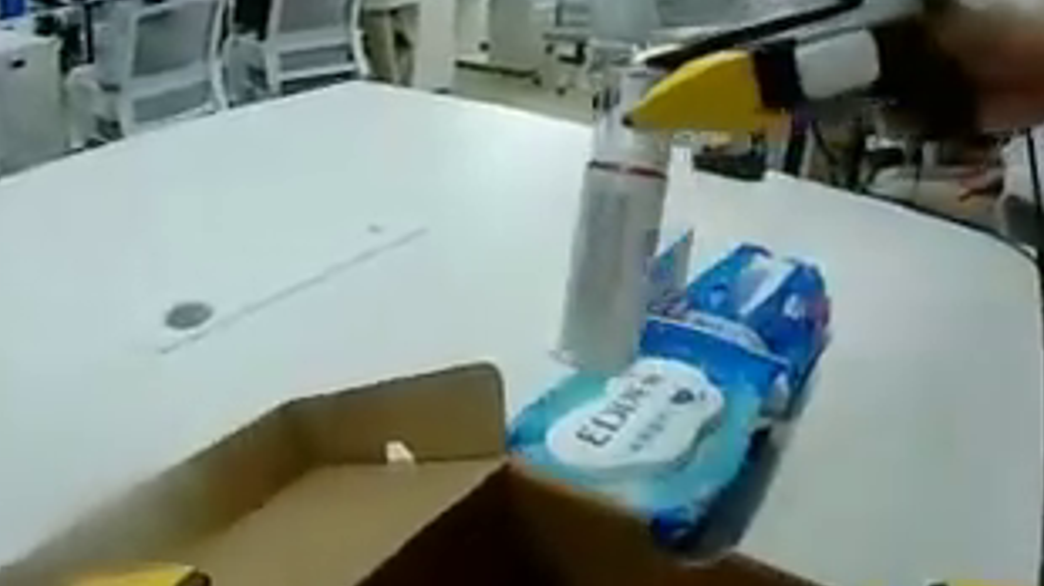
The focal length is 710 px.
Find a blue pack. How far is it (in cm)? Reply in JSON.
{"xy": [766, 304], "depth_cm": 46.3}
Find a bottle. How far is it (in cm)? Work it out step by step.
Location: (624, 173)
Edge pixels: (594, 372), (643, 70)
Span in the image = sqrt((643 - 594)**2 + (372 - 70)**2) = 306 px
Actual span ~ 11.8 cm
Distance = focal length * actual span / span in the image = 710 * 11.8 / 306 = 27.4 cm
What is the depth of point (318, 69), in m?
2.905
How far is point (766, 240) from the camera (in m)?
0.706
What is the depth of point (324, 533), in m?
0.256
